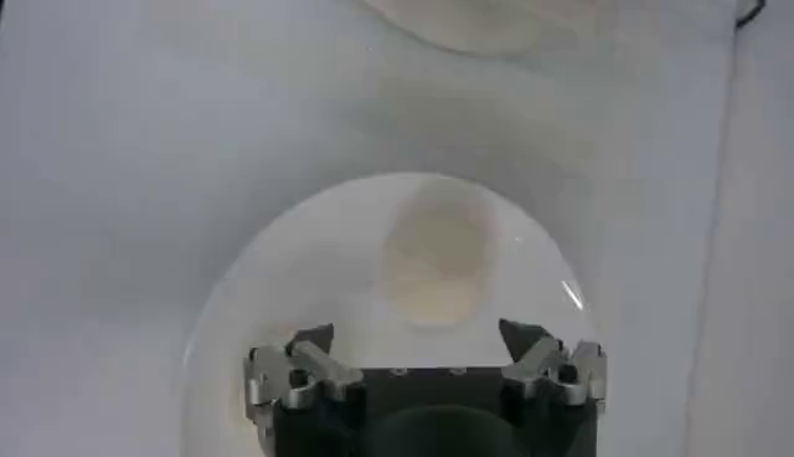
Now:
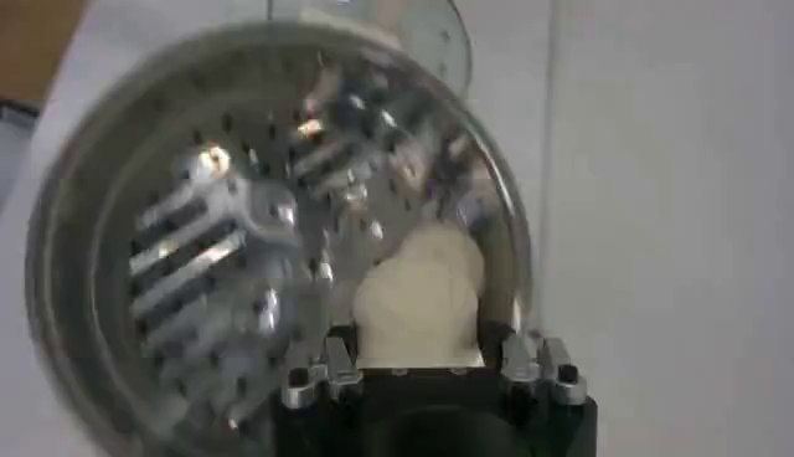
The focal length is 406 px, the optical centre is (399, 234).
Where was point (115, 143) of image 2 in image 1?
out of view
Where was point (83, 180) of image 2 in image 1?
out of view
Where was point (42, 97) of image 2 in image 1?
out of view
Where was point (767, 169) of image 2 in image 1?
out of view
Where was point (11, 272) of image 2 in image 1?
out of view
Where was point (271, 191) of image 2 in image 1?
out of view
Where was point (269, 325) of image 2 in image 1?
out of view
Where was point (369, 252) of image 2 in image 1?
out of view
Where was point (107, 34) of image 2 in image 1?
out of view
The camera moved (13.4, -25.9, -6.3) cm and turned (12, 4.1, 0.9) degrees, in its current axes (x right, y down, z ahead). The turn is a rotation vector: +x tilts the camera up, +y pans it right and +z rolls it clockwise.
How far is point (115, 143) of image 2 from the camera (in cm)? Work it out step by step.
Same point in image 1: out of view, so can't triangulate
Depth by eye ≈ 23.9 cm
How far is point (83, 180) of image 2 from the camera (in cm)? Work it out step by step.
Same point in image 1: out of view, so can't triangulate
Depth by eye ≈ 22.0 cm
